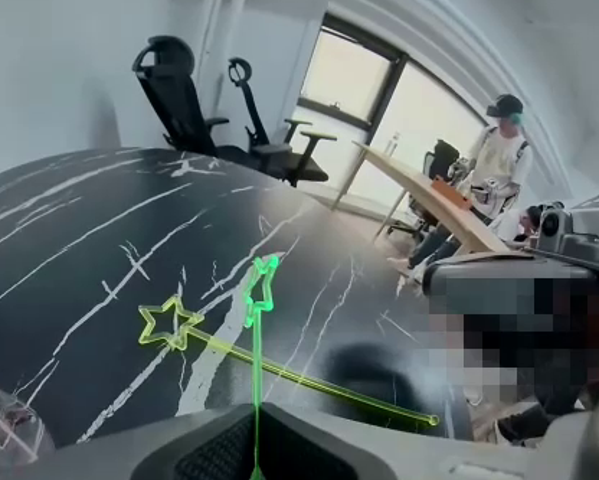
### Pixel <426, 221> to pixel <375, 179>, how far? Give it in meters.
Measured point to point, pixel <426, 221> and pixel <375, 179> are 0.803 meters apart.

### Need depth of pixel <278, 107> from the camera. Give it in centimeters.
Along the camera's viewing axis, pixel <278, 107> is 186.1 centimeters out.

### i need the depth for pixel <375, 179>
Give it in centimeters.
The estimated depth of pixel <375, 179> from the camera is 278.2 centimeters.

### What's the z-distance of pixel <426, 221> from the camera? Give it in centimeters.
The z-distance from the camera to pixel <426, 221> is 237.5 centimeters.

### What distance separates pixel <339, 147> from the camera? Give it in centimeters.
The depth of pixel <339, 147> is 244.8 centimeters.

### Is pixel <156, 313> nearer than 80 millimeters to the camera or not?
no

